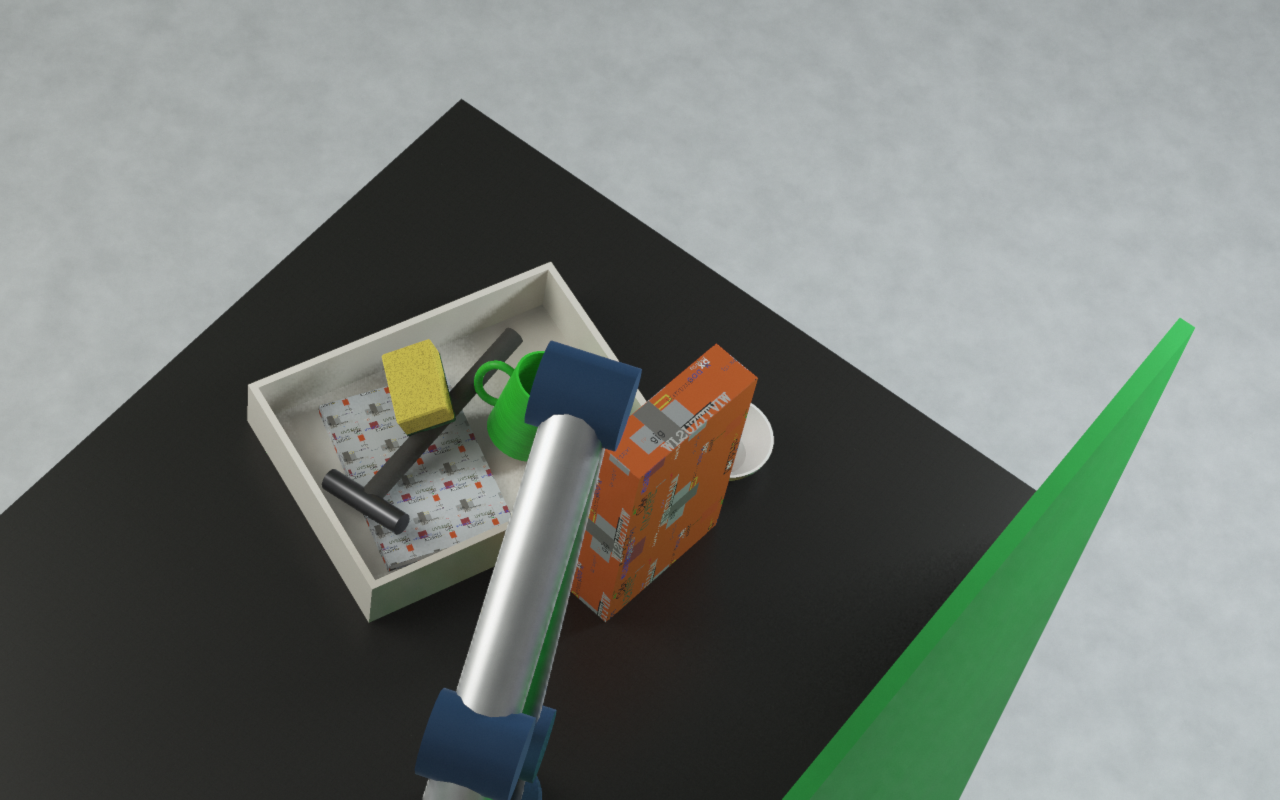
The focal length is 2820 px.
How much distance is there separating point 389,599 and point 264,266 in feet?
4.510

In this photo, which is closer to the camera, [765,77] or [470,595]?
[470,595]

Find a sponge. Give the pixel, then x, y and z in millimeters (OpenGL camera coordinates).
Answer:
(418, 387), at (-252, 14, -3210)

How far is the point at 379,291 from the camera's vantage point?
340.1cm

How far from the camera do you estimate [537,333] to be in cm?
339.2

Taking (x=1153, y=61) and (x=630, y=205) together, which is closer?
(x=630, y=205)

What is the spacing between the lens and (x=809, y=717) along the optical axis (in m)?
3.152

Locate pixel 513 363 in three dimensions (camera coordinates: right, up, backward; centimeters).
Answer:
(-15.1, 4.4, -336.4)

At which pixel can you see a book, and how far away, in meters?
[429,490], 3.235 meters

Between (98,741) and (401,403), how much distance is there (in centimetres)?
51.0

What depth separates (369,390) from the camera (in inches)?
130.59

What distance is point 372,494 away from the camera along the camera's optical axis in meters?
3.193

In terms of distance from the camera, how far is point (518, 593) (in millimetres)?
2467

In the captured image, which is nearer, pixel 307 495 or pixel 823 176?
pixel 307 495

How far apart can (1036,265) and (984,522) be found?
52.73 inches

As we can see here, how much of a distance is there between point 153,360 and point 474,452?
3.779 ft

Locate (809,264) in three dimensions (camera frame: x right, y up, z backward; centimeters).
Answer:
(27.3, 21.8, -453.5)

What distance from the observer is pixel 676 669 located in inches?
124.61

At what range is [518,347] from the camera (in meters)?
3.377
